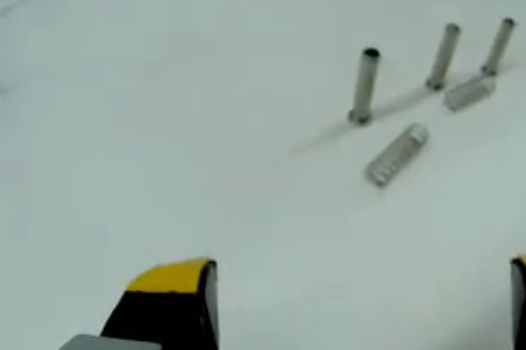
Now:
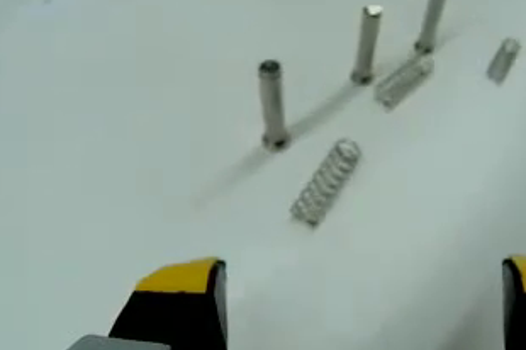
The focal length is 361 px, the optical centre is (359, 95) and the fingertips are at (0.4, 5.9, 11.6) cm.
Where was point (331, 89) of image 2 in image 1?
[409, 87]
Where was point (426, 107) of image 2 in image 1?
[485, 119]
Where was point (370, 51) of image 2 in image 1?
[446, 63]
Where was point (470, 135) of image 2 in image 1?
[518, 146]
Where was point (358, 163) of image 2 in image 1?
[426, 147]
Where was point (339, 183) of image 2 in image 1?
[409, 158]
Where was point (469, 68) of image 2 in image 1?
[524, 95]
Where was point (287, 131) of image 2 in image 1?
[371, 111]
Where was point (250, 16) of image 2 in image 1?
[344, 19]
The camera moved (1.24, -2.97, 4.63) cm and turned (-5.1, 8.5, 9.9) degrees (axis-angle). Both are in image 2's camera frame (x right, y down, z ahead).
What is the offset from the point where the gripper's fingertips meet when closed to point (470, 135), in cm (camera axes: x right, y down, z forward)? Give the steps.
In image 1: (518, 146)
Lens distortion: large, but it has little effect on this depth
With the camera's turn undone = (518, 146) rotated by (5.1, -8.5, -9.9) degrees = (460, 90)
Parallax in y = 90 - 135 = -45 px
Pixels from centre = 90 - 95 = -5 px
Depth = (focal length · move down - pixels from centre · move ahead) / parallax = (361 · (-2.97) - (-5) · 4.63) / (-45) = (-1072.17 - (-23.15)) / (-45) = -1049.02 / (-45) = 23.3 cm
Right of the camera ≈ 7.5 cm
Down from the camera ≈ 2.7 cm
From the fingertips = (right, down, depth) - fingertips = (7.5, 2.7, 23.3) - (0.4, 5.9, 11.6) = (7.1, -3.2, 11.7) cm
Between the fingers? no
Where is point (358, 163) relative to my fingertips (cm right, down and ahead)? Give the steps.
In image 1: (426, 147)
Lens distortion: small
With the camera's turn undone = (426, 147) rotated by (5.1, -8.5, -9.9) degrees = (377, 107)
Parallax in y = 107 - 163 = -56 px
Pixels from centre = 107 - 95 = 12 px
Depth = (focal length · move down - pixels from centre · move ahead) / parallax = (361 · (-2.97) - 12 · 4.63) / (-56) = (-1072.17 - 55.56) / (-56) = -1127.73 / (-56) = 20.1 cm
Right of the camera = (x - centre x) · depth / focal length = (358 - 359) · 20.1 / 361 = -0.1 cm
Down from the camera = (y - centre y) · depth / focal length = (163 - 95) · 20.1 / 361 = 3.8 cm
From the fingertips = (right, down, depth) - fingertips = (-0.1, 3.8, 20.1) - (0.4, 5.9, 11.6) = (-0.5, -2.1, 8.5) cm
Between the fingers? no
